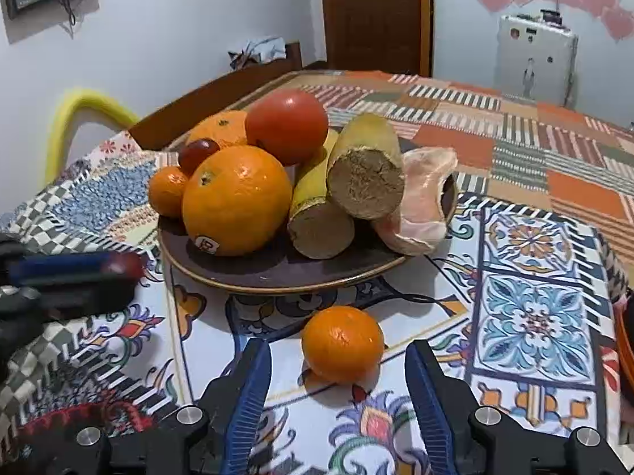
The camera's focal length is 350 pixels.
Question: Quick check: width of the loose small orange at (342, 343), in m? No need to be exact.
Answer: about 0.03 m

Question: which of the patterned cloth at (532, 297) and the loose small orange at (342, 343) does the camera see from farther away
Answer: the patterned cloth

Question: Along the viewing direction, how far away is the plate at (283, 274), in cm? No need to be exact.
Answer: about 18 cm

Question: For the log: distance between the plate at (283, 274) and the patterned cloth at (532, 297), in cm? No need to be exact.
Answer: about 14 cm

